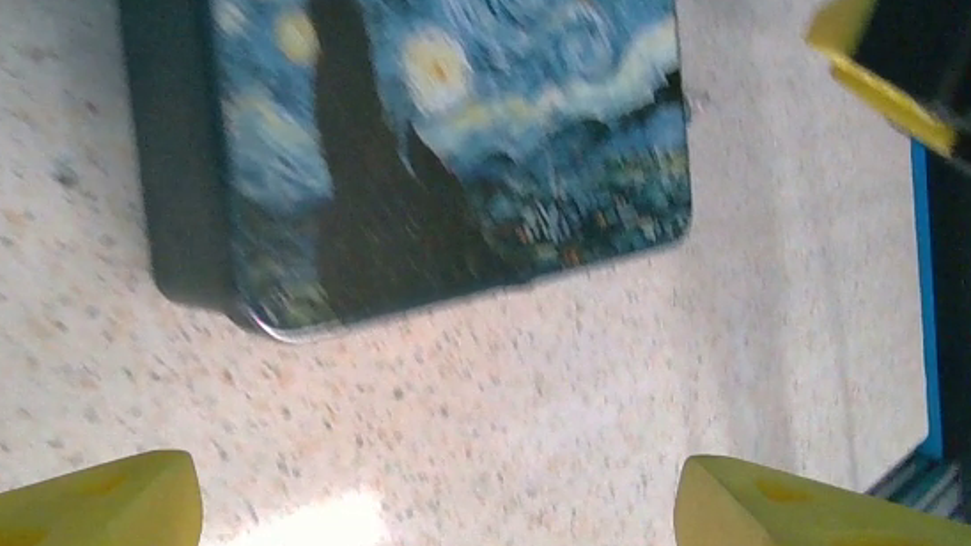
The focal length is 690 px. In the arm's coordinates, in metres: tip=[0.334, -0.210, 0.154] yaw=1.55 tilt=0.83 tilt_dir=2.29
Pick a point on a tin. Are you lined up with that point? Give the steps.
Tin: pixel (427, 75)
Spot straight below the gripper: (137, 367)
Error right in the image ≈ 0.049 m
Error up in the image ≈ 0.079 m
Image right, in the arm's axes = (cos(yaw), sin(yaw)) = (cos(1.55), sin(1.55)) = (0.021, 1.000)
Image up, in the arm's axes = (-sin(yaw), cos(yaw)) = (-1.000, 0.021)
Move = error right × image right + error up × image up = 0.049 × (0.021, 1.000) + 0.079 × (-1.000, 0.021) = (-0.078, 0.051) m
New position = tip + move = (0.334, -0.210) + (-0.078, 0.051) = (0.256, -0.159) m
Distance to move = √((-0.078)² + 0.051²) = 0.093 m
Lined up (within 0.02 m)? 0.093 ≥ 0.02, so no
